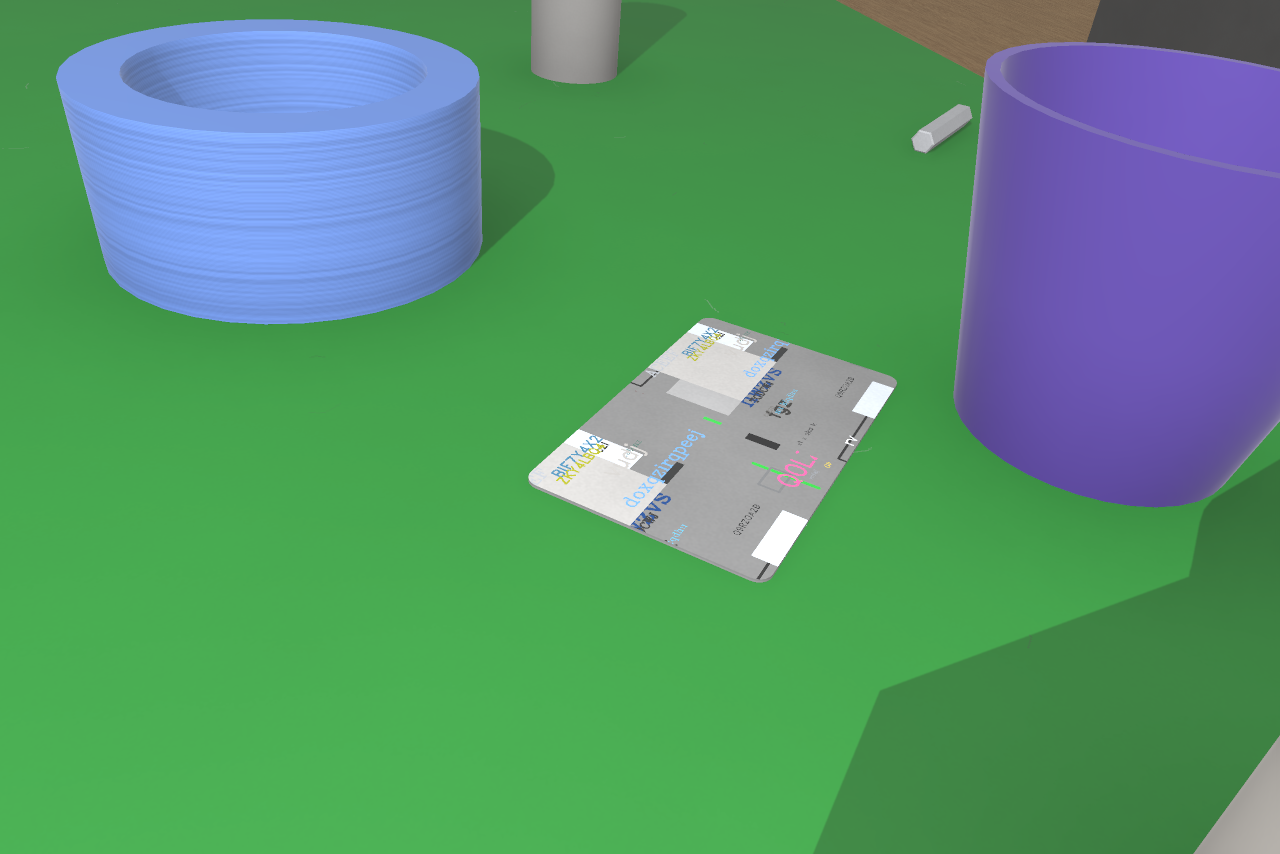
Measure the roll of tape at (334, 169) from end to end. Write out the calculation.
Real size ~ 9.6 cm
Edges: (82, 174), (480, 167)
Apparent size = sqrt((480 - 82)**2 + (174 - 167)**2) = 398 px
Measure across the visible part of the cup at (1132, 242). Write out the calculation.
Real size ~ 10.7 cm
Edges: (1107, 501), (1151, 47)
Apparent size = sqrt((1151 - 1107)**2 + (501 - 47)**2) = 456 px
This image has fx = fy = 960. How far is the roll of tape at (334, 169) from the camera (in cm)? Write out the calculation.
Distance from the camera = focal length * real size / apparent size = 960 * 9.6 / 398 = 23.2 cm
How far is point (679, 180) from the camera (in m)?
0.34
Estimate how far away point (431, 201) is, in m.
0.24
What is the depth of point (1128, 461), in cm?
19.7
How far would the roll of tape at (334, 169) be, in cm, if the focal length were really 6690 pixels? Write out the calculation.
Distance from the camera = focal length * real size / apparent size = 6690 * 9.6 / 398 = 161.4 cm
